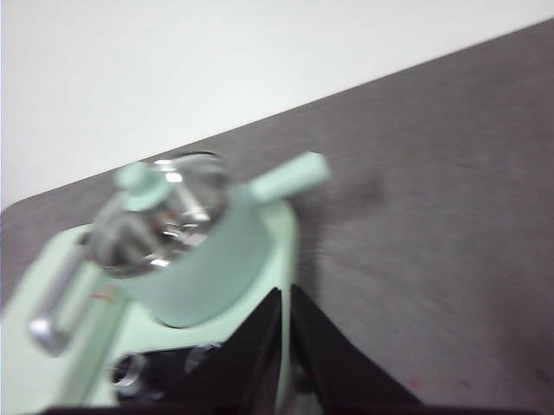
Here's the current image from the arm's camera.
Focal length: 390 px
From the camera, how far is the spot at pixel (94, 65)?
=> 74.0 centimetres.
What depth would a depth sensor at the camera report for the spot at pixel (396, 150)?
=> 52.9 centimetres.
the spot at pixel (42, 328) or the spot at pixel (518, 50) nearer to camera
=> The spot at pixel (42, 328).
